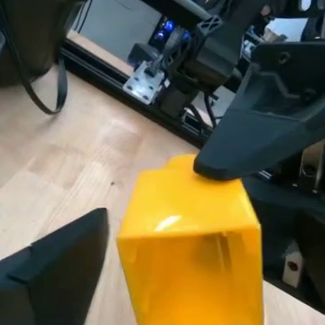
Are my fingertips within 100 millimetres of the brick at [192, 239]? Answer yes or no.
yes
